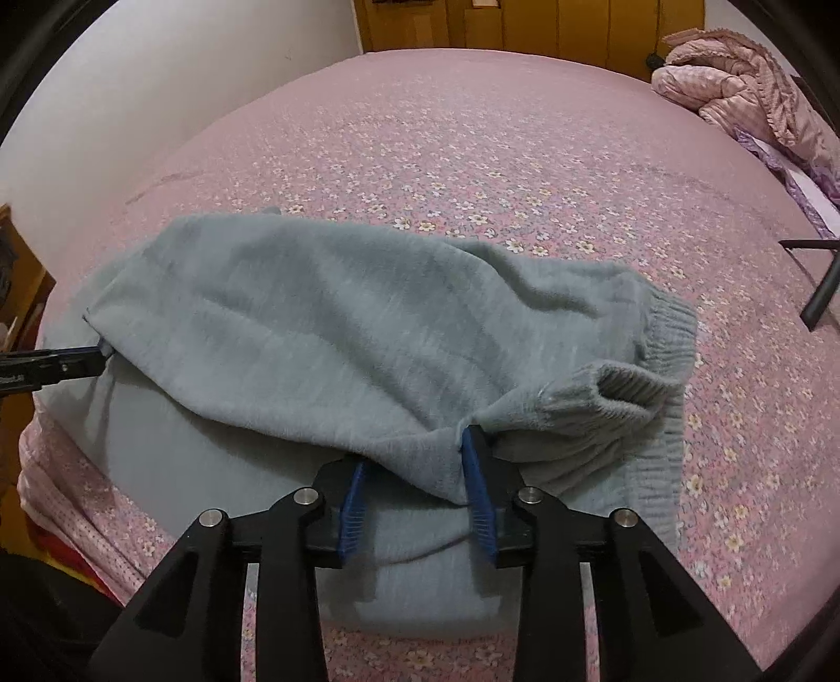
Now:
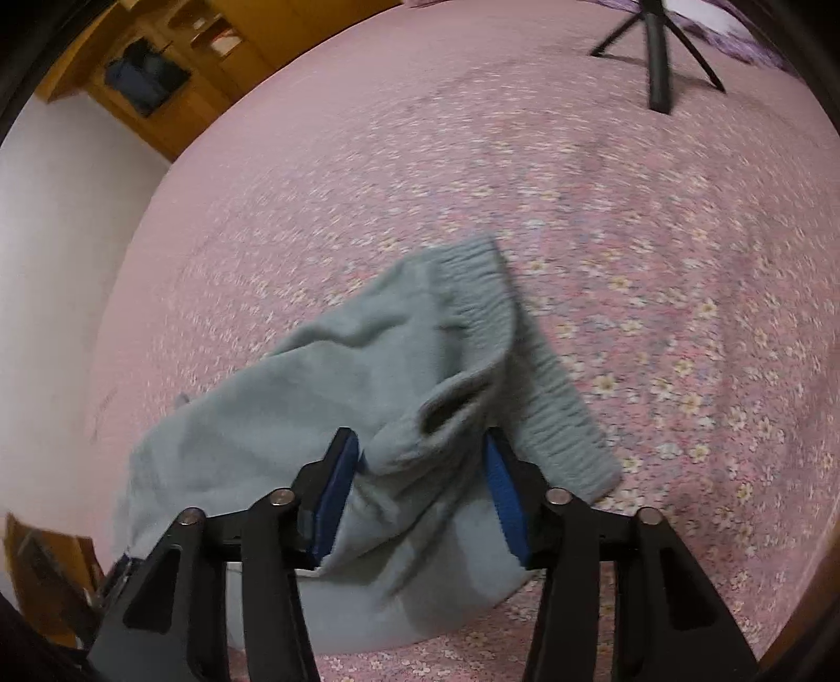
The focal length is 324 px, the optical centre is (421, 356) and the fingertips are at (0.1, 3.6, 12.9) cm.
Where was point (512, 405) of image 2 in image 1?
[635, 451]
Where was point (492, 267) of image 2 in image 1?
[692, 329]
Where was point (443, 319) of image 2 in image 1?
[640, 339]
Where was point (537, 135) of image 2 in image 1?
[728, 268]
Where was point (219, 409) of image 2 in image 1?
[332, 242]
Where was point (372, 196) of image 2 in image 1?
[586, 202]
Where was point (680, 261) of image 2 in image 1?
[772, 435]
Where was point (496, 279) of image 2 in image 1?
[691, 339]
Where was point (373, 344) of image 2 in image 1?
[547, 313]
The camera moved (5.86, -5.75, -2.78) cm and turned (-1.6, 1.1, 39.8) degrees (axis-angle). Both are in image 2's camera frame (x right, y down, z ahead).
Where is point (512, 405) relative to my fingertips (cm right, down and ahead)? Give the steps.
Same point in image 1: (635, 451)
Lens distortion: too large to triangulate
Depth by eye ≈ 15.3 cm
Right of the camera ≈ 4.5 cm
Down from the camera ≈ 2.4 cm
Offset = (right, down, depth) - fingertips = (4.5, 2.4, 15.3) - (0.1, 3.6, 12.9) = (4.4, -1.2, 2.4) cm
Would the fingertips close on that exact spot? no
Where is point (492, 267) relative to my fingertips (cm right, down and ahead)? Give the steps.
Same point in image 1: (692, 329)
Lens distortion: too large to triangulate
Depth by eye ≈ 15.9 cm
Right of the camera ≈ 3.7 cm
Down from the camera ≈ -4.6 cm
Offset = (right, down, depth) - fingertips = (3.7, -4.6, 15.9) - (0.1, 3.6, 12.9) = (3.6, -8.2, 3.0) cm
Would the fingertips close on that exact spot? no
